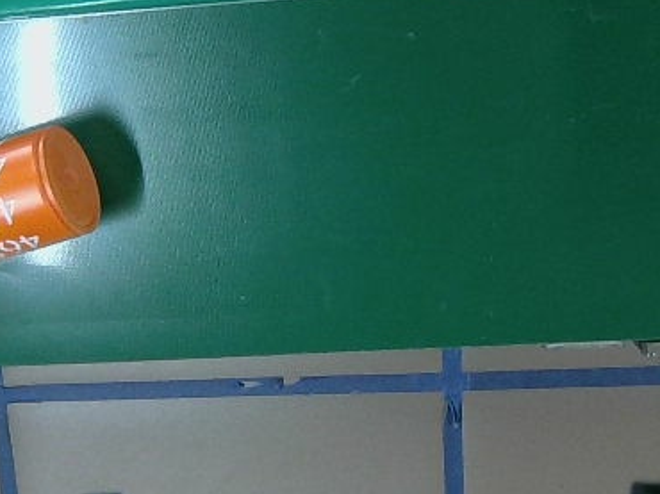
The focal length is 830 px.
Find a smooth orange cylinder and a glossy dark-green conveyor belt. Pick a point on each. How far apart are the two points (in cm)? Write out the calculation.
Smooth orange cylinder: at (18, 195), depth ~ 32.1 cm
Glossy dark-green conveyor belt: at (578, 156), depth ~ 33.1 cm
Difference across the image ~ 22.1 cm
Depth difference = 33.1 - 32.1 = 1.0 cm
Total distance = sqrt(difference across the image**2 + depth difference**2) = sqrt(22.1**2 + 1.0**2) = 22.1 cm
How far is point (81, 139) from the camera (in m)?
0.351
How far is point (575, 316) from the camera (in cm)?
34.1
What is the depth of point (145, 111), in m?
0.346
